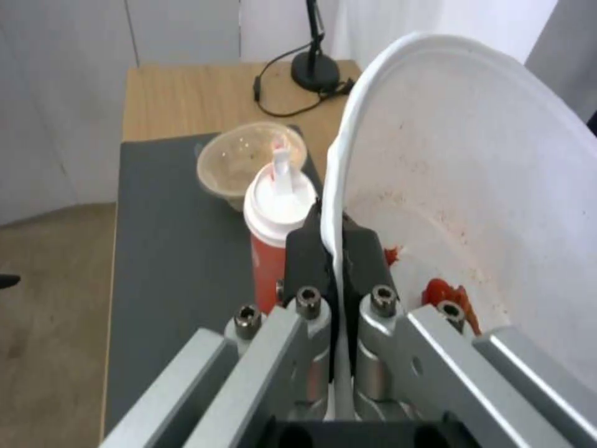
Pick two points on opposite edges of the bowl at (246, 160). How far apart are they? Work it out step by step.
Actual span: about 20.3 cm
Opposite edges: (206, 189), (291, 129)
Span in pixels = sqrt((291 - 206)^2 + (189 - 129)^2) = 104 px
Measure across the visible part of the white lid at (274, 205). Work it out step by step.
Actual span: about 8.2 cm
Opposite edges: (254, 233), (300, 172)
Span in pixels = sqrt((300 - 254)^2 + (233 - 172)^2) = 76 px
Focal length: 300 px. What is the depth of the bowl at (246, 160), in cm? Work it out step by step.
Depth = focal length * actual span / span in pixels = 300 * 20.3 / 104 = 58.6 cm
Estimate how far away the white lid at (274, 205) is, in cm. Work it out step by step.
Depth = focal length * actual span / span in pixels = 300 * 8.2 / 76 = 32.4 cm
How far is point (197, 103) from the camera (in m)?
0.736
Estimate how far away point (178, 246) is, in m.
0.521
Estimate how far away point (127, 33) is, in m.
1.118
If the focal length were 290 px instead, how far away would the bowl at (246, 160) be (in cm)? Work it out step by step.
Depth = focal length * actual span / span in pixels = 290 * 20.3 / 104 = 56.6 cm
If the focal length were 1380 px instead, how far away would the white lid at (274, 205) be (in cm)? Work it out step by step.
Depth = focal length * actual span / span in pixels = 1380 * 8.2 / 76 = 148.9 cm
